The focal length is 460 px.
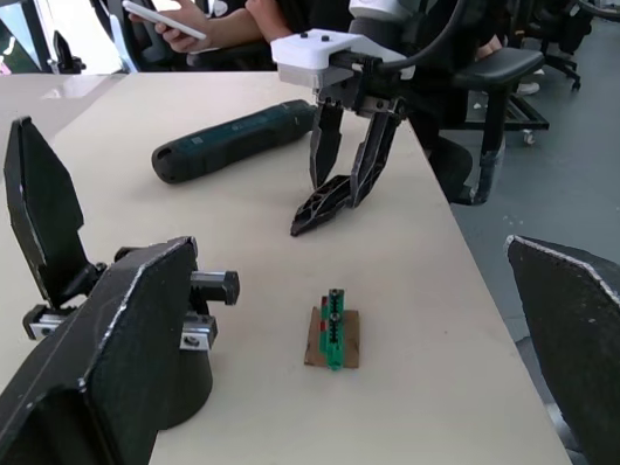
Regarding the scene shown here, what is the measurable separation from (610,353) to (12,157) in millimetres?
183

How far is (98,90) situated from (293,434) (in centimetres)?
58.3

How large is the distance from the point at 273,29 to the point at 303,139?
2.170 ft

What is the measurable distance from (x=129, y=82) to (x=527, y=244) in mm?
681

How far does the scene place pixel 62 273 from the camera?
0.612 ft

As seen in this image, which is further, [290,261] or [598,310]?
[290,261]

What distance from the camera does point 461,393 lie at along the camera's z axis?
0.734 ft

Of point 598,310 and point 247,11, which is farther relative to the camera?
point 247,11

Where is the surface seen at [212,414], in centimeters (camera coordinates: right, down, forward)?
(-4.6, 8.6, 22.0)

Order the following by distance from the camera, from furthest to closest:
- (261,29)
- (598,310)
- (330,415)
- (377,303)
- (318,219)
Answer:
(261,29), (318,219), (377,303), (330,415), (598,310)

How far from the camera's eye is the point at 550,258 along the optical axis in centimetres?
8.4

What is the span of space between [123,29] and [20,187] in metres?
1.366

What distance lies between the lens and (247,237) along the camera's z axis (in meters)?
0.337

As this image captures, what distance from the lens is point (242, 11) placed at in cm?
110.2

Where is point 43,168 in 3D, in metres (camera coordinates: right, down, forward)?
(-0.098, -0.024, 0.170)

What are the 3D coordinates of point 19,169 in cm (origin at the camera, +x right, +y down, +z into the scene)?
(-10.2, -2.2, 16.2)

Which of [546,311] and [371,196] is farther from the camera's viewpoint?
[371,196]

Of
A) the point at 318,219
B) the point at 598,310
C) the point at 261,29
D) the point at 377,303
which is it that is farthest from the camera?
the point at 261,29

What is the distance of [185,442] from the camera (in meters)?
0.208

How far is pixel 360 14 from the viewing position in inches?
12.58

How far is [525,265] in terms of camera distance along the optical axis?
9.3 centimetres

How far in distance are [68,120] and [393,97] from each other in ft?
1.338

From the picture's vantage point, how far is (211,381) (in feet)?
0.750
